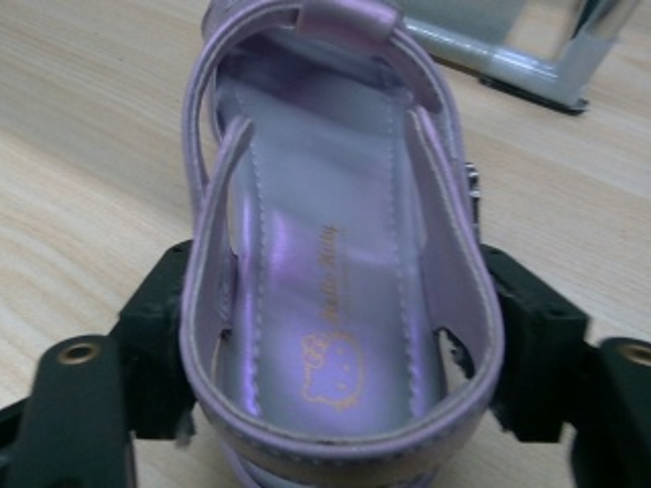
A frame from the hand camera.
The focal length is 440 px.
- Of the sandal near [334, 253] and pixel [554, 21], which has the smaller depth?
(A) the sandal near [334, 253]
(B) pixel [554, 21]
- A
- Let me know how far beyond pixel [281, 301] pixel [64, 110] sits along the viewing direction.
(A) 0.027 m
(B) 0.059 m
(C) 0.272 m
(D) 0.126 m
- B
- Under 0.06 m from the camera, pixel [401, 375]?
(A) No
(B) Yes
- A
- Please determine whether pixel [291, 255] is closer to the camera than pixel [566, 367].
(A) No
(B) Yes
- A
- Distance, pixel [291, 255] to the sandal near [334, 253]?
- 0.010 m
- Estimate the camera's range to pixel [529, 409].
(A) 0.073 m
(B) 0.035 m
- A
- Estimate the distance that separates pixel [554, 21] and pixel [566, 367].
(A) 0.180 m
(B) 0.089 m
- A
